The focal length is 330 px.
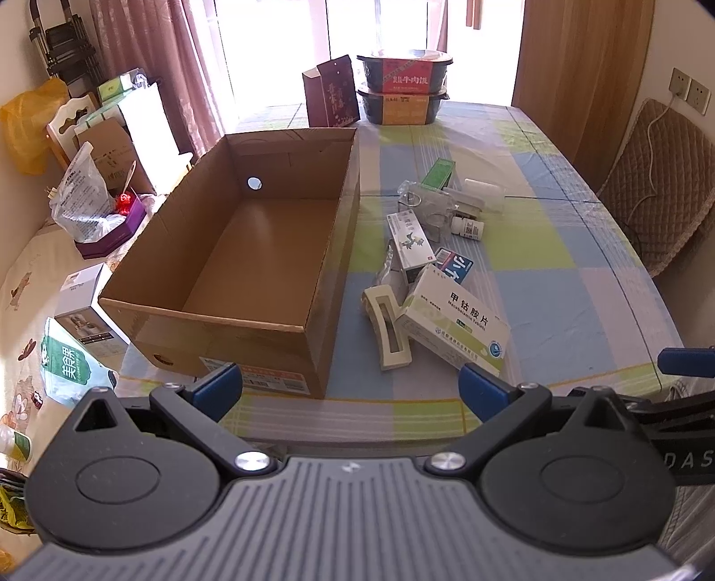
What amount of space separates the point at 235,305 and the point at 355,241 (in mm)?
189

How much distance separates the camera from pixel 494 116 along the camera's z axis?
75.2 cm

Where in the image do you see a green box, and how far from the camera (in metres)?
(438, 173), 0.482 metres

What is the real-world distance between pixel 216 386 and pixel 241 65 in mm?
2090

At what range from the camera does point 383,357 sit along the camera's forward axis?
0.32 meters

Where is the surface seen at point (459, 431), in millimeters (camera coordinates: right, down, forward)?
(108, 146, 293)

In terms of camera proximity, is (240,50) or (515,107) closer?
(515,107)

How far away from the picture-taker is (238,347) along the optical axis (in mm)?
262

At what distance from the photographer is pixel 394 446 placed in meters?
0.29

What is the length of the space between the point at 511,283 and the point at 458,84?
4.220 ft

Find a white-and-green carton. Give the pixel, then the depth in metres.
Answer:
[410,240], 0.396 metres

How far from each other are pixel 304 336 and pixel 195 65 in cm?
172.5

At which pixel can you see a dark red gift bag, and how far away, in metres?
[332, 96], 0.623 metres

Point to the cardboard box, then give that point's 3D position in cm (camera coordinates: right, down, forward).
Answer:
(250, 250), at (-14.4, -5.0, 46.8)

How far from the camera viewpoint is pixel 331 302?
320 millimetres

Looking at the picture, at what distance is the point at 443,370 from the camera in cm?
33.8

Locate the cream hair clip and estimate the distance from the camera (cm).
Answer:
(387,333), 33.2 cm

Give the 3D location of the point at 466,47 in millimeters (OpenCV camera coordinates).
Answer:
(476, -971, 1046)

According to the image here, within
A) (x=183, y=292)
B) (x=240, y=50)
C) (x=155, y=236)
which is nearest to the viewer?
(x=155, y=236)

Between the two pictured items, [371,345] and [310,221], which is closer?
[371,345]

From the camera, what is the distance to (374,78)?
2.004 ft

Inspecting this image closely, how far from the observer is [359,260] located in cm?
44.6

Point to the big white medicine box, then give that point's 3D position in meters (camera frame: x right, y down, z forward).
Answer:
(454,320), at (0.102, 0.035, 0.314)
